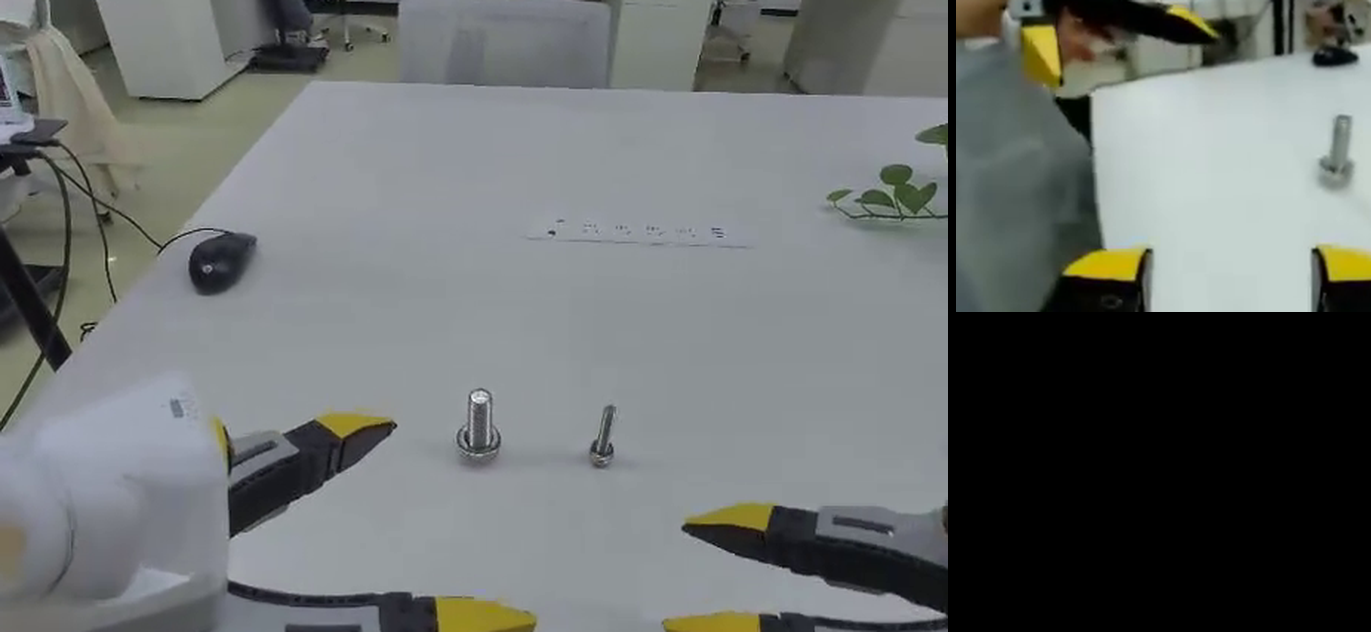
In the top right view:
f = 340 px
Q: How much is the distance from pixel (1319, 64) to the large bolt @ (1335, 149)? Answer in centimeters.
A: I get 36.5 centimeters.
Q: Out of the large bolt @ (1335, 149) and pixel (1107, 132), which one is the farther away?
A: Pixel (1107, 132).
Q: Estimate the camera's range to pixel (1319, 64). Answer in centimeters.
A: I'd estimate 56.1 centimeters.
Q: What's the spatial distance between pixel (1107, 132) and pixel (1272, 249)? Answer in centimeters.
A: 27.7 centimeters or so.
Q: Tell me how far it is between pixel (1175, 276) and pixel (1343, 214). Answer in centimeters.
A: It's about 14.2 centimeters.
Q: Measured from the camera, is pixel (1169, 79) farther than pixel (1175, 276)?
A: yes
